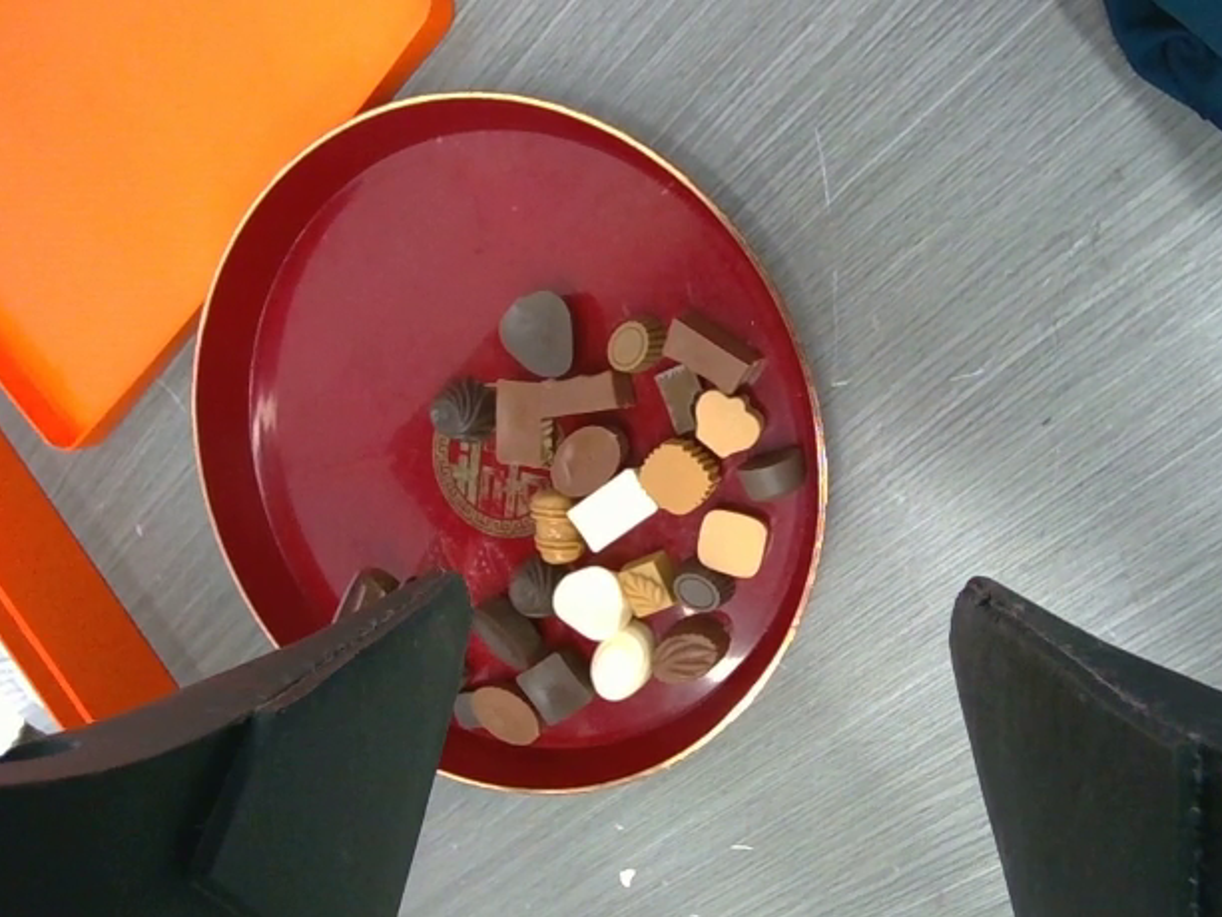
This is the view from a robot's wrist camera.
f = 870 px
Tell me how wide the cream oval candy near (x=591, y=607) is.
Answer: 3.2 centimeters.
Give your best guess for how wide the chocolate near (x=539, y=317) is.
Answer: 2.9 centimeters.
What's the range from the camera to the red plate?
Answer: 36.5 centimeters.
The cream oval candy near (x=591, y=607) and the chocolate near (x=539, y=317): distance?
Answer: 12.2 centimeters.
